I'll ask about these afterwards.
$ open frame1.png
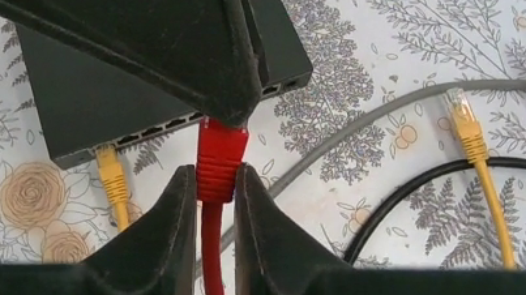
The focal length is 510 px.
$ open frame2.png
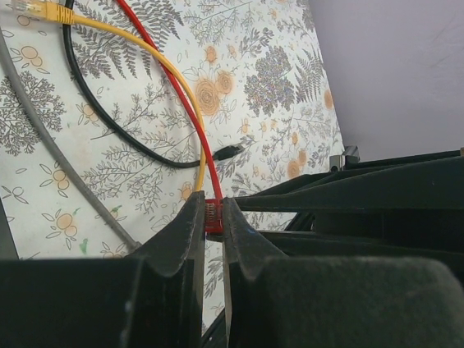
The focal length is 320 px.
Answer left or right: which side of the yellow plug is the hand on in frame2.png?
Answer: right
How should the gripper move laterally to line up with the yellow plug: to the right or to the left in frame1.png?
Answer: right
